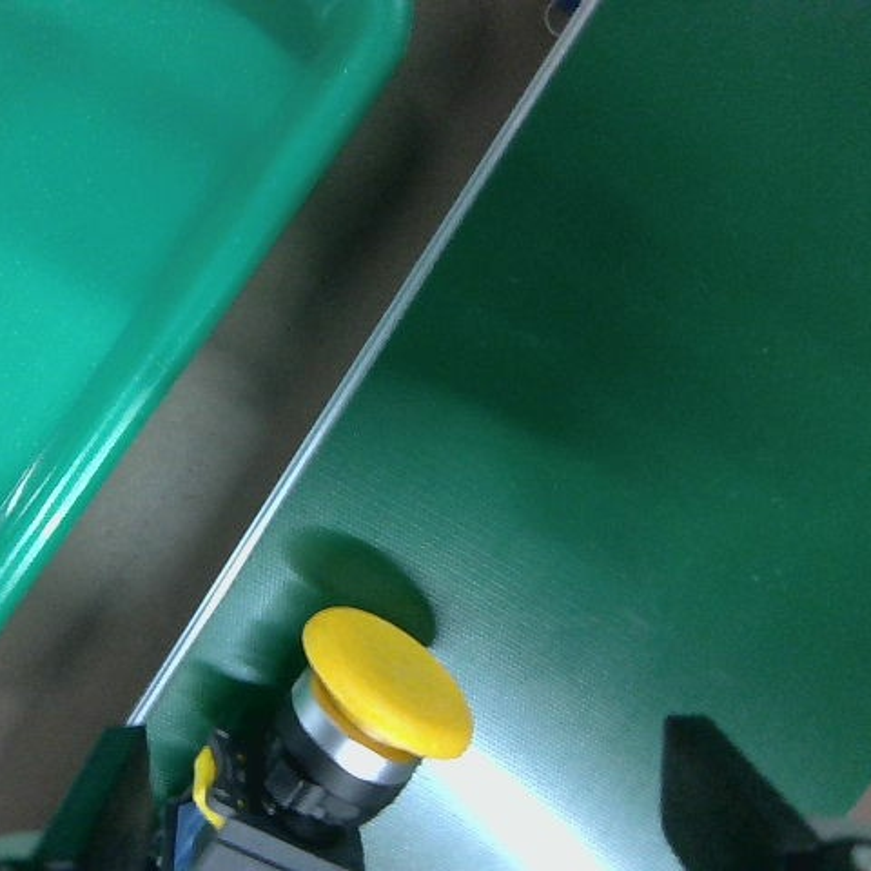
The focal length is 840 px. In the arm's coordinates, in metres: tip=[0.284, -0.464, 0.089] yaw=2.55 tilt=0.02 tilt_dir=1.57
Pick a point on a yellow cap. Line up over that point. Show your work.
Yellow cap: pixel (389, 685)
Going straight down, the gripper lands at: (397, 728)
Error right in the picture ≈ -0.001 m
Error up in the picture ≈ 0.007 m
Picture right, in the arm's axes = (cos(yaw), sin(yaw)) = (cos(2.55), sin(2.55)) = (-0.830, 0.558)
Picture up, in the arm's axes = (-sin(yaw), cos(yaw)) = (-0.558, -0.830)
Move = error right * picture right + error up * picture up = -0.001 * (-0.830, 0.558) + 0.007 * (-0.558, -0.830) = (-0.003, -0.006) m
Target = tip + move = (0.284, -0.464) + (-0.003, -0.006) = (0.281, -0.470) m
Distance to move = sqrt((-0.003)^2 + (-0.006)^2) = 0.007 m
Lined up before moving (within 0.02 m)? 0.007 < 0.02, so yes
